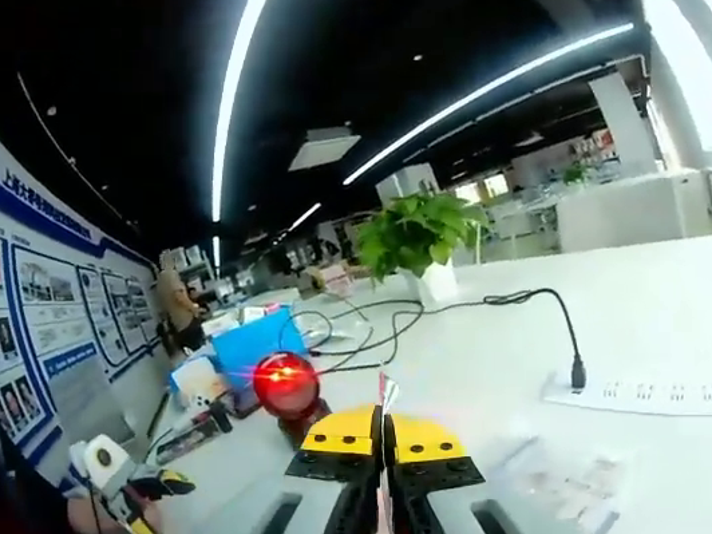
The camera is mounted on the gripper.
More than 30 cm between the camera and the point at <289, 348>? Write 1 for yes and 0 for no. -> 1
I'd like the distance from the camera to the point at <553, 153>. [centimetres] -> 407.9 cm
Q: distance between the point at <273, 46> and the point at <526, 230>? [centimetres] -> 395.5 cm
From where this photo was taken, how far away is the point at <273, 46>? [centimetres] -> 176.5 cm
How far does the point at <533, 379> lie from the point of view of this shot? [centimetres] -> 28.4 cm
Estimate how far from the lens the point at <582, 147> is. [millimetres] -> 3601 mm
